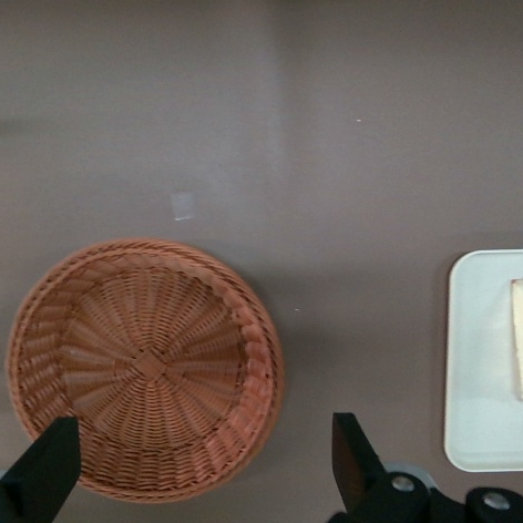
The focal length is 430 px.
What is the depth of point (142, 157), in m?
0.486
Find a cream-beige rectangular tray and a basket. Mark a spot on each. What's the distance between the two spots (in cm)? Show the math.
Cream-beige rectangular tray: pixel (495, 433), depth ~ 51.3 cm
Basket: pixel (141, 339), depth ~ 49.0 cm
Offset across the image ~ 43.6 cm
Depth offset = 51.3 - 49.0 = 2.3 cm
Straight-line distance = sqrt(offset across the image**2 + depth offset**2) = sqrt(43.6**2 + 2.3**2) = 43.7 cm
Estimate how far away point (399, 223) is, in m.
0.489
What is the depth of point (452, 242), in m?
0.490
